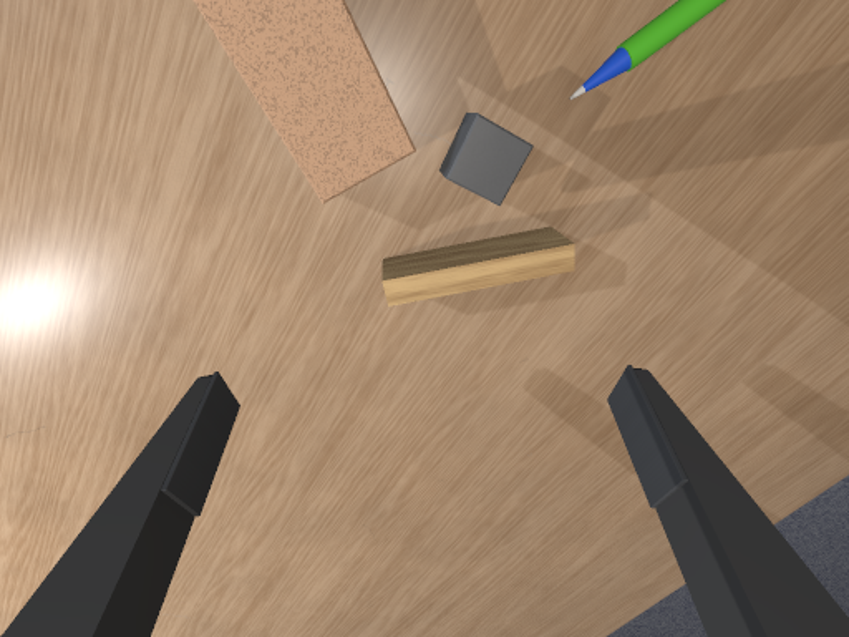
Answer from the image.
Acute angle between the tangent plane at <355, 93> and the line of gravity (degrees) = 90
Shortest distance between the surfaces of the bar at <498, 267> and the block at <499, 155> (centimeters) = 1.9
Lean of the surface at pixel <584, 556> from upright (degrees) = 90
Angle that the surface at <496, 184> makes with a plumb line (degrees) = 90
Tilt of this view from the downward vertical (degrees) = 29
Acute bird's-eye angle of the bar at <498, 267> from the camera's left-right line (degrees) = 10
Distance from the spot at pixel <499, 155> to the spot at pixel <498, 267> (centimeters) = 4.0
